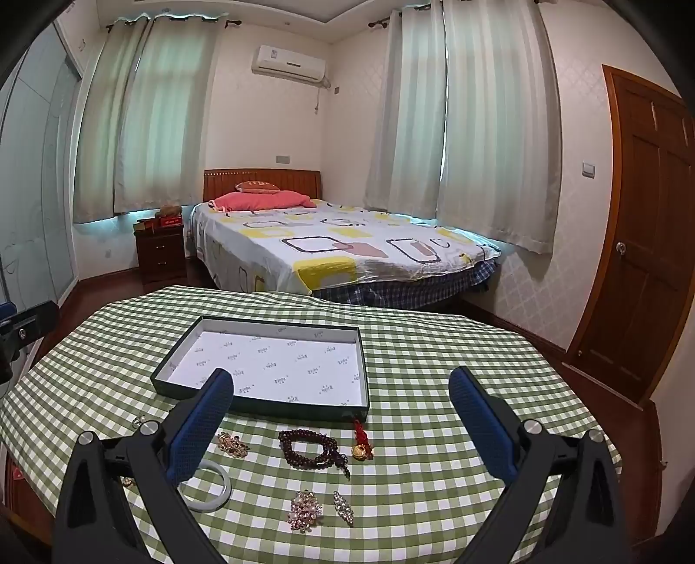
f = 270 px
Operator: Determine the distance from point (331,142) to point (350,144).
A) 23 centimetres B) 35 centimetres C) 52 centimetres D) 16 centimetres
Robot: B
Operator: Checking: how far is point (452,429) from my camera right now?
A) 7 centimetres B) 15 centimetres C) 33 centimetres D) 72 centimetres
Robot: C
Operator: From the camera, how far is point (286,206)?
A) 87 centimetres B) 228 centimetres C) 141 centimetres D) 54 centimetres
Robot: B
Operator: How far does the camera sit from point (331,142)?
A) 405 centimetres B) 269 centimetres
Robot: B
